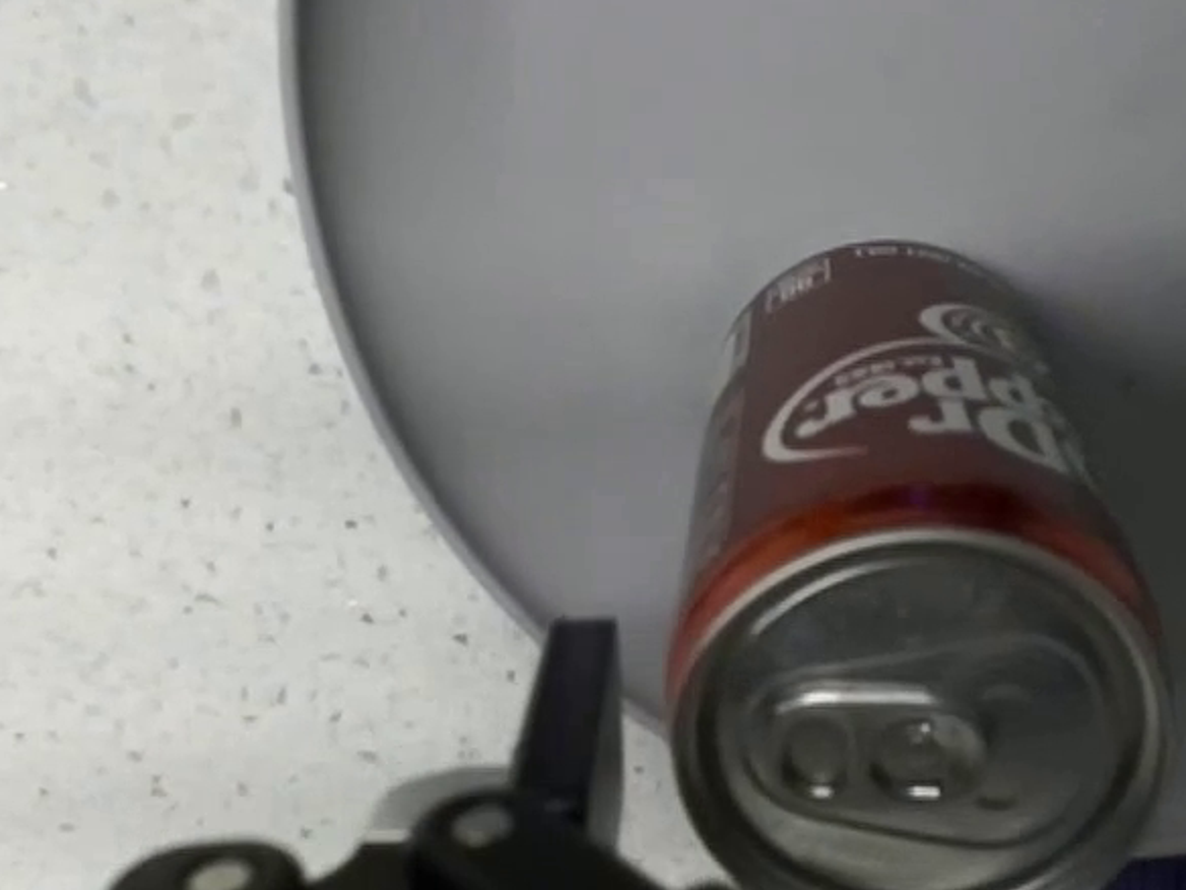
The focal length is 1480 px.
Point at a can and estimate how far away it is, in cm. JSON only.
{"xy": [912, 665], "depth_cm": 15.5}
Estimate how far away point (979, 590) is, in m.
0.152
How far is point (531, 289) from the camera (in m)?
0.243
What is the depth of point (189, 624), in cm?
27.5
